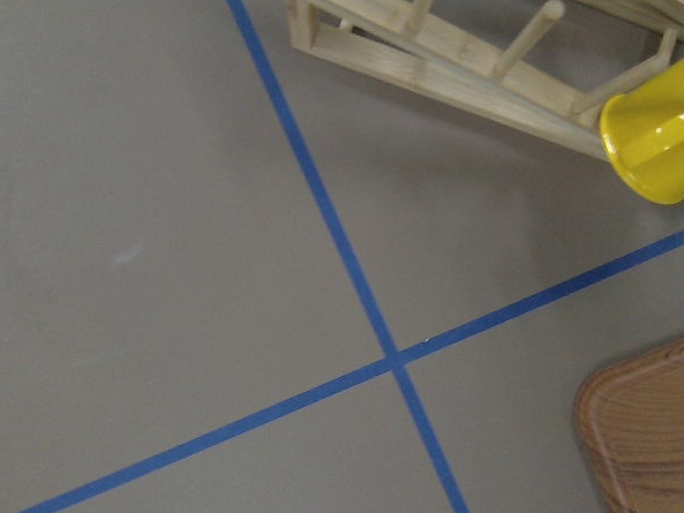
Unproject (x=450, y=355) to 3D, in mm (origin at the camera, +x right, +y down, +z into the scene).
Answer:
(77, 70, 379)

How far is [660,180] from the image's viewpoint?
308mm

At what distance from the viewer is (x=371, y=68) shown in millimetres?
360

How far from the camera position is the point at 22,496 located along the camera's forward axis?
37.5 cm

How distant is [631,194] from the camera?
38.0 centimetres

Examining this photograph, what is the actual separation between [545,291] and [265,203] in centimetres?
20.7

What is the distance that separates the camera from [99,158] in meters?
0.373

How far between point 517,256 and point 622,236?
0.077 m

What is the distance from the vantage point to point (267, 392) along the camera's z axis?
1.237 feet

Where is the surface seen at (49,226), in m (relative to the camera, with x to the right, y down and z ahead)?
(-0.204, -0.021, 0.373)

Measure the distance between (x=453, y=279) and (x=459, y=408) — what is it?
92 millimetres

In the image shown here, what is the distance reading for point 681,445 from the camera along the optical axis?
366mm

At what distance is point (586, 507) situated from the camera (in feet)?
1.249

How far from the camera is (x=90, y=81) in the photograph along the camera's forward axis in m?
0.373

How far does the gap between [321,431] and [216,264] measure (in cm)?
13.9

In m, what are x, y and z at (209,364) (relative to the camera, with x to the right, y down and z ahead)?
(-0.093, 0.076, 0.376)

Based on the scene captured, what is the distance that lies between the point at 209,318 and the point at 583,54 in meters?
0.322

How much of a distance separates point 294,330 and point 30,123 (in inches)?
9.17
